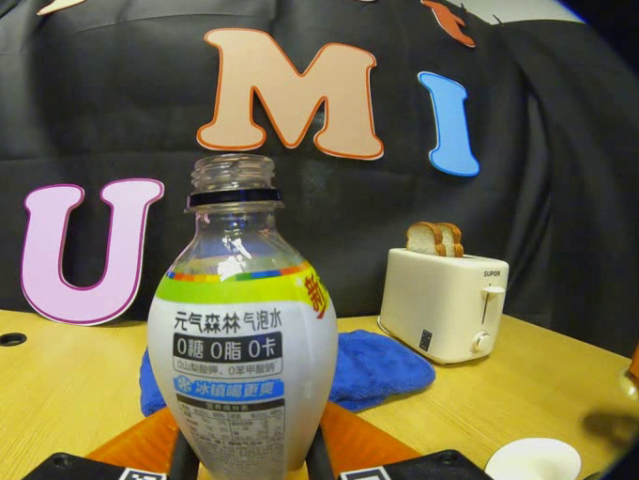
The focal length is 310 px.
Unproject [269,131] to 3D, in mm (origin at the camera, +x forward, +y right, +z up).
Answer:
(459, -73, 202)

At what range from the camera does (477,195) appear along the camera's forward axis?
2.098 ft

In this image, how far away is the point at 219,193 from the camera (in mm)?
82

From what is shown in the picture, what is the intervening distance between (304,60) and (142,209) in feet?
1.384

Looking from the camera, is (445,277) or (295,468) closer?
(295,468)

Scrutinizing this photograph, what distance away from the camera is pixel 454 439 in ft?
0.613

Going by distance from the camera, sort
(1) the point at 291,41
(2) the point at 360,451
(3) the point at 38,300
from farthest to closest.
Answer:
1. (1) the point at 291,41
2. (3) the point at 38,300
3. (2) the point at 360,451

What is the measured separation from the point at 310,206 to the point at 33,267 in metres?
0.504

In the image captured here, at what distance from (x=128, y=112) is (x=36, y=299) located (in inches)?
15.86

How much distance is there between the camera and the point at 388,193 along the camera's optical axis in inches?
22.29

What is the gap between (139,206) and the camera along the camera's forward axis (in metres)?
0.426

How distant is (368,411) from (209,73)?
1.883 feet

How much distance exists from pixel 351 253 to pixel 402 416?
0.352m

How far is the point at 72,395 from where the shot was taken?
0.173 metres

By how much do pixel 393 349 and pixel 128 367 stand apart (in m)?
0.309

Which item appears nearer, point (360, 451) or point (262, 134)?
point (360, 451)

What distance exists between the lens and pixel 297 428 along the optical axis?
0.248ft

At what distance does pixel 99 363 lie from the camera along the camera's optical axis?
9.95 inches

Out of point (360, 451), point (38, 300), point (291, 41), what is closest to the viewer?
point (360, 451)

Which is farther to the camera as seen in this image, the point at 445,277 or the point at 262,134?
the point at 262,134

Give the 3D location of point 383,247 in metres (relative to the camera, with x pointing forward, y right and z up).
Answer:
(0.571, 0.124, -0.015)

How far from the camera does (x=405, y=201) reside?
589mm

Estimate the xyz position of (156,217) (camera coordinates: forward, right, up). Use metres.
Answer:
(0.444, -0.268, 0.048)
